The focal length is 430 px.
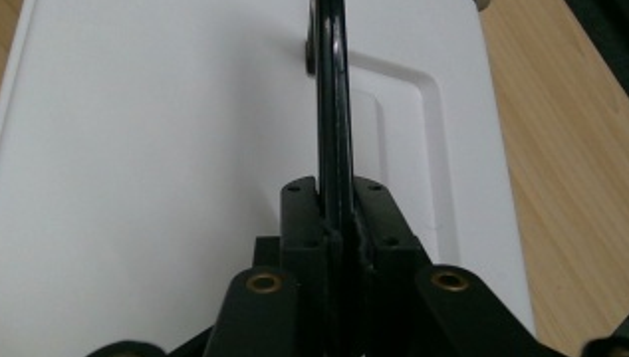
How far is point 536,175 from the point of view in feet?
0.956

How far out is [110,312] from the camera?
11.0 centimetres

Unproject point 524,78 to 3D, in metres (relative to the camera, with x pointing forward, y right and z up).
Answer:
(0.312, 0.148, 0.071)

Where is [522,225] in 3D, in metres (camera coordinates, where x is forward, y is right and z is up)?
(0.277, 0.131, -0.029)

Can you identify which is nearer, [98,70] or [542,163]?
[98,70]

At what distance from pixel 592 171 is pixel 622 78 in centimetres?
141.1

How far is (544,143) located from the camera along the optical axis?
0.302 m

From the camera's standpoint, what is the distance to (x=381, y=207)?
0.092m

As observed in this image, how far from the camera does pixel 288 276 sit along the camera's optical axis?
7.2 cm

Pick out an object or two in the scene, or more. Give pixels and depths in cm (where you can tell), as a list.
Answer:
- thin handle (332, 94): 9.6 cm
- lid (143, 143)

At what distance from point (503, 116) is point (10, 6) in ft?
0.960

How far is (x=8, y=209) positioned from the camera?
0.342ft

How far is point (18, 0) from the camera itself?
0.206m

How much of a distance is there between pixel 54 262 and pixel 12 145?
35mm

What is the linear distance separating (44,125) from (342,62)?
89 mm

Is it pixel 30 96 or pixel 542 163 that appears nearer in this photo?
pixel 30 96

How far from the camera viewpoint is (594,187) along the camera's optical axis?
1.010 ft

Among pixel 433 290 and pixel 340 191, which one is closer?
pixel 433 290
